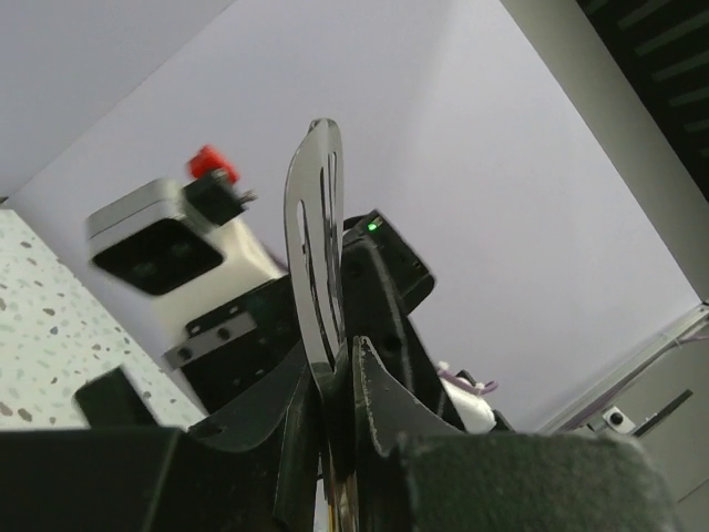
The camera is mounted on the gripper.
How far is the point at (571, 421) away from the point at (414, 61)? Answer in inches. I get 30.6 inches.
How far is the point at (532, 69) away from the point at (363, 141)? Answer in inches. I get 13.5 inches.
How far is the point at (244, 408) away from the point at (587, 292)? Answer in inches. I get 36.4 inches.
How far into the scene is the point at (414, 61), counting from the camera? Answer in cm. About 78.8 centimeters.
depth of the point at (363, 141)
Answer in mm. Approximately 807 millimeters.
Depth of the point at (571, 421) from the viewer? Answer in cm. 88.2 centimeters from the camera.
